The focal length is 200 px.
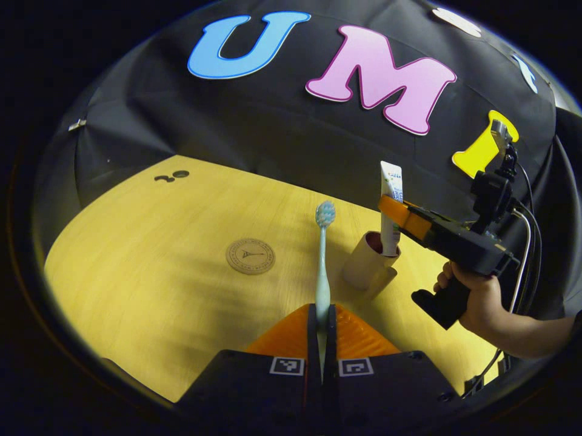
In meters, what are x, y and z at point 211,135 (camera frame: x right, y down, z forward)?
(-0.260, -0.290, 0.525)

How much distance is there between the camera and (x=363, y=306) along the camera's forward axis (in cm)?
28.2

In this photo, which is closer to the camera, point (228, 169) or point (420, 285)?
point (420, 285)

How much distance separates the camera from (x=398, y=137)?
0.441 m

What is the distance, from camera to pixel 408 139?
1.432 ft

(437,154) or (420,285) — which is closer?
(420,285)

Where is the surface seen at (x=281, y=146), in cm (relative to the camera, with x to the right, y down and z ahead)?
(-3.4, -23.5, 53.3)

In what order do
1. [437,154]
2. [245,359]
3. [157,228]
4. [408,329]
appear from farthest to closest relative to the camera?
[437,154] > [157,228] > [408,329] > [245,359]

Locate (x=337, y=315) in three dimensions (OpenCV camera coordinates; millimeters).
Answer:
(29, 75, 113)

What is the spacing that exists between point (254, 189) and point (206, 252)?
292 mm

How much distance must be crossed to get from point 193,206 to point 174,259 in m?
0.178

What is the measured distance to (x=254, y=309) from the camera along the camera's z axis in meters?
0.246

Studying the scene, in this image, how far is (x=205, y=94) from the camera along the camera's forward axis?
41.3 centimetres

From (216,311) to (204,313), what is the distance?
0.061 ft

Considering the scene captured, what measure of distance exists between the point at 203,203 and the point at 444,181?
0.718m

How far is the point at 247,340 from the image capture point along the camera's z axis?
0.654ft

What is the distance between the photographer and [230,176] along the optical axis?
59.6 centimetres

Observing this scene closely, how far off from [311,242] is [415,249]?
0.328m

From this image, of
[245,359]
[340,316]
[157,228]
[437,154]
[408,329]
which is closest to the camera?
[245,359]

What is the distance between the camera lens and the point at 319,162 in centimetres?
55.1

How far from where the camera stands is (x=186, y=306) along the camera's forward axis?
218 mm

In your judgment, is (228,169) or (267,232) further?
(228,169)

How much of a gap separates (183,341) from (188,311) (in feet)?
0.169
